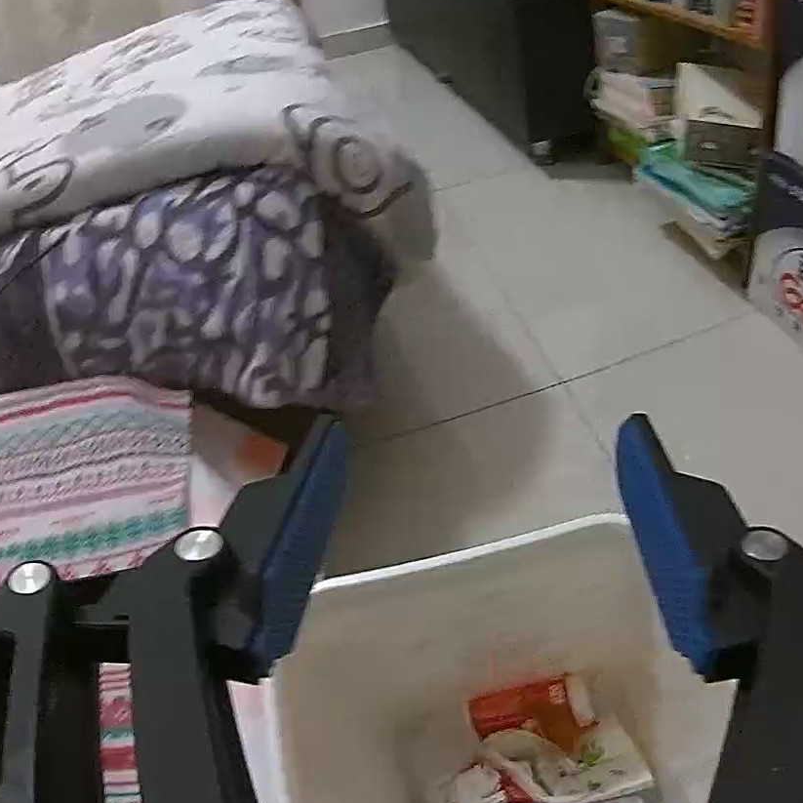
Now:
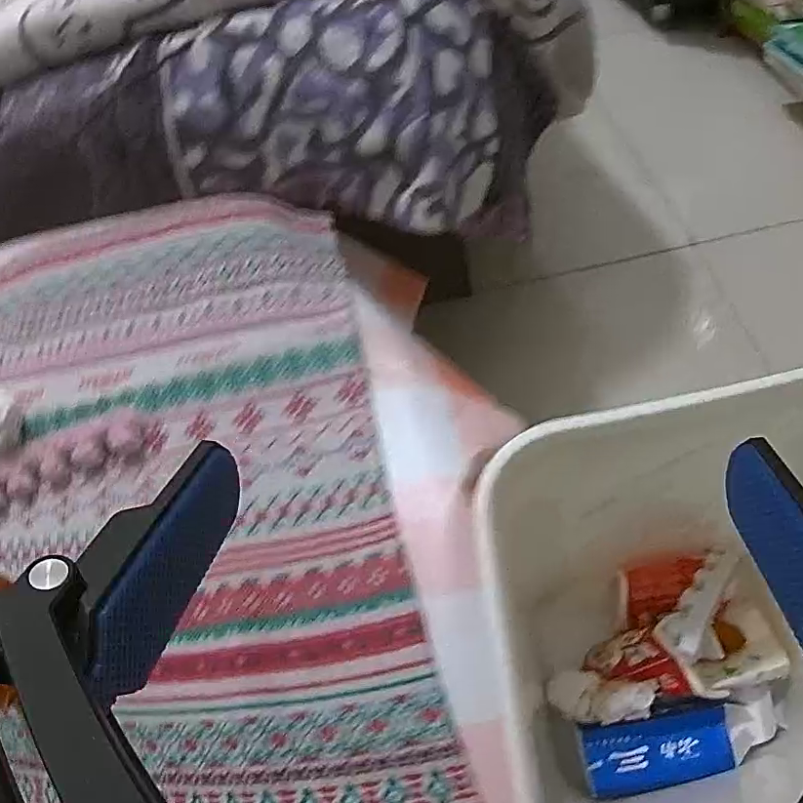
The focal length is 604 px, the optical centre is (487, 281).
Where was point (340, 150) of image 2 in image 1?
[190, 335]
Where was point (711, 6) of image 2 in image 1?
[591, 135]
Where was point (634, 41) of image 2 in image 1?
[515, 180]
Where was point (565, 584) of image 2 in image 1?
[422, 715]
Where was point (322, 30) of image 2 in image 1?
[170, 225]
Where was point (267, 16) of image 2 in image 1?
[127, 210]
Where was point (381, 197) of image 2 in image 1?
[230, 375]
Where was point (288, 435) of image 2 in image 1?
hidden
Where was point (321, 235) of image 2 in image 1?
[177, 412]
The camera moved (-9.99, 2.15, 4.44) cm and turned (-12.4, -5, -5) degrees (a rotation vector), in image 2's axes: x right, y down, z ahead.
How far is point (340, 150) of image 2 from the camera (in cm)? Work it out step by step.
Match in image 1: (190, 335)
Lens distortion: too large to triangulate
Depth: about 45.3 cm
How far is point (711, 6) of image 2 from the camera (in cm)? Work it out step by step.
Match in image 1: (591, 135)
Lens distortion: too large to triangulate
Depth: about 108.3 cm
